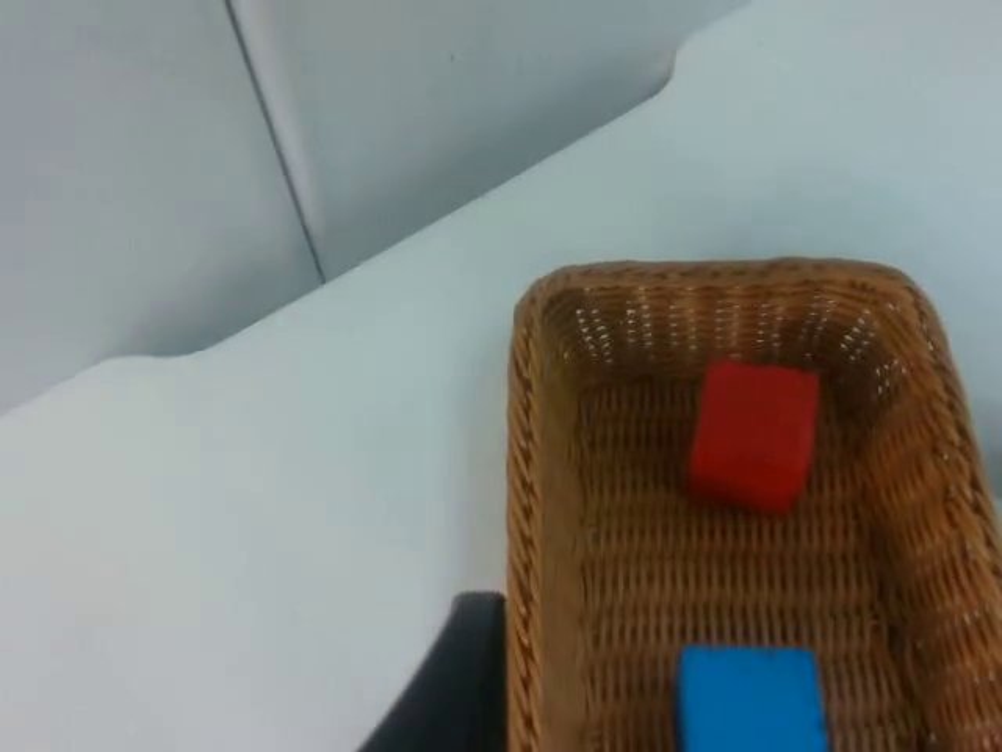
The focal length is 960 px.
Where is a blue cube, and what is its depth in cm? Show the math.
Pixel: (746, 697)
Edge pixels: (678, 698), (821, 698)
Apparent span = 821 − 678 = 143 px
True span ≈ 5.1 cm
Depth = focal length × true span ÷ apparent span = 960 × 5.1 ÷ 143 = 34.2 cm
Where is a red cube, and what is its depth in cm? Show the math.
Pixel: (749, 461)
Edge pixels: (741, 506), (767, 367)
Apparent span = √((767 − 741)² + (506 − 367)²) = 141 px
True span ≈ 6.4 cm
Depth = focal length × true span ÷ apparent span = 960 × 6.4 ÷ 141 = 43.6 cm
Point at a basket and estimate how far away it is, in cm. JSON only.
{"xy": [874, 578], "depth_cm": 43.0}
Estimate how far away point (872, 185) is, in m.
0.569
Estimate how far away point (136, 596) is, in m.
0.453
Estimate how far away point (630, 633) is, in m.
0.422
